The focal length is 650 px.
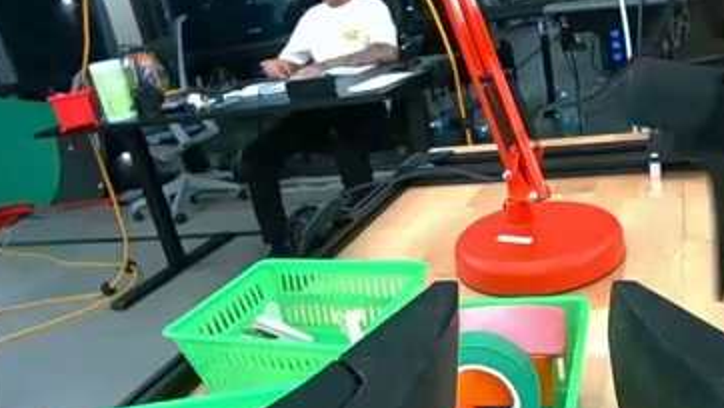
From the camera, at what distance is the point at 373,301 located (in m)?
0.488

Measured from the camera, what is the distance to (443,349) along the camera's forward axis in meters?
0.087

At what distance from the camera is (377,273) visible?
483 millimetres

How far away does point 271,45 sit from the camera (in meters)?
4.016

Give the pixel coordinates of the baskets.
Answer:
[531, 329]

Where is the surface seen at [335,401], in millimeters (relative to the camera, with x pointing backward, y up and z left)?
(-69, -21, 2)

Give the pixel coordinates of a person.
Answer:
[335,21]

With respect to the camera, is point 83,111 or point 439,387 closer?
point 439,387

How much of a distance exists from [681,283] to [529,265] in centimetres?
12.0

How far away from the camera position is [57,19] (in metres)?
4.172

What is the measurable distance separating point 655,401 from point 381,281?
0.408 metres

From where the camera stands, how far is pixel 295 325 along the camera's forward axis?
518 mm

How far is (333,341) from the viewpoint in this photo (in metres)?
0.511

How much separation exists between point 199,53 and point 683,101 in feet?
13.421

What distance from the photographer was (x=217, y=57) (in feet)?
13.381

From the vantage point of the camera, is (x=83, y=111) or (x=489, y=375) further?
(x=83, y=111)

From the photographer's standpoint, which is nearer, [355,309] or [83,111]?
[355,309]

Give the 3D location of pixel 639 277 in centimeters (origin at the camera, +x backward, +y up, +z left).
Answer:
(-49.3, -5.9, -22.3)

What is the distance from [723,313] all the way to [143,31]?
420.9 cm
